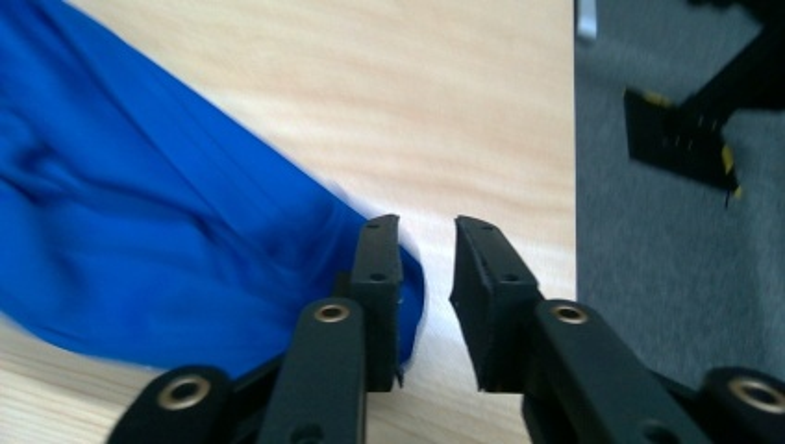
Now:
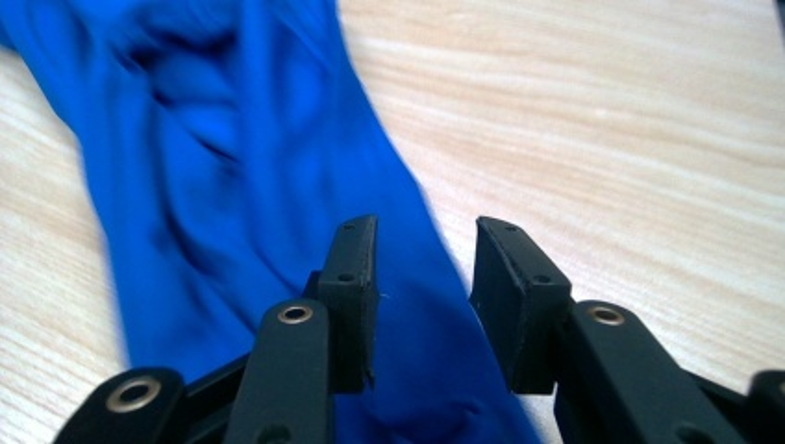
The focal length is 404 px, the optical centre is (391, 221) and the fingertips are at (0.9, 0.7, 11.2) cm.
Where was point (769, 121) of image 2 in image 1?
[545, 161]
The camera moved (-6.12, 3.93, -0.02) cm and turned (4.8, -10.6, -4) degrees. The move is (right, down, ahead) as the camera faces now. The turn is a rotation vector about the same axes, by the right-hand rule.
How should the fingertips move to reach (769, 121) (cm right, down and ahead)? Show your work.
Match in image 1: (545, 161)
Lens distortion: small
Without the rotation = (545, 161) rotated by (-4.8, 10.6, 4) degrees = (640, 206)
Disparity in x = 640 - 769 = -129 px
Pixels from centre = 640 - 391 = 249 px
Depth = (focal length × move right - pixels from centre × move ahead) / disparity = (404 × (-6.12) - 249 × (-0.02)) / (-129) = (-2472.48 - (-4.98)) / (-129) = -2467.5 / (-129) = 19.1 cm
Right of the camera = (x - centre x) × depth / focal length = (769 - 391) × 19.1 / 404 = 17.9 cm
Down from the camera = (y - centre y) × depth / focal length = (121 - 221) × 19.1 / 404 = -4.7 cm
Offset = (right, down, depth) - fingertips = (17.9, -4.7, 19.1) - (0.9, 0.7, 11.2) = (17.0, -5.4, 7.9) cm
Would closing now pinch that exact spot? no
